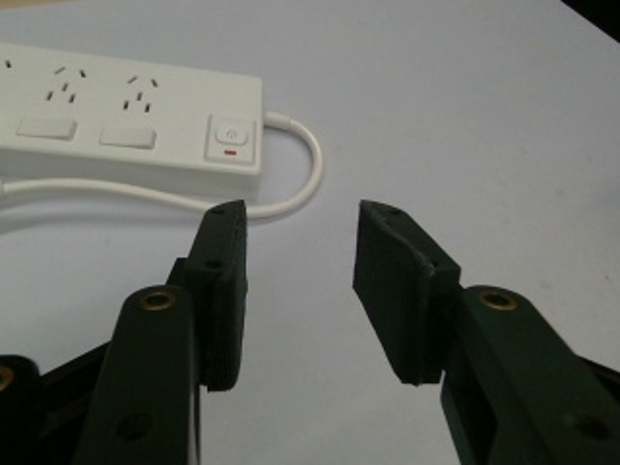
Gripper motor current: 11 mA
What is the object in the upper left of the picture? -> It is a white power strip with a cord.
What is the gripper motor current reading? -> The gripper motor current is 11 mA.
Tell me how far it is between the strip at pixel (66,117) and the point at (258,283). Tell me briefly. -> 14.5 centimeters
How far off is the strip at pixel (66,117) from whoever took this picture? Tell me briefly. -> 22.8 centimeters.
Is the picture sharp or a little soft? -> The picture is a little soft and grainy.
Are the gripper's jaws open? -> Yes, they are open.
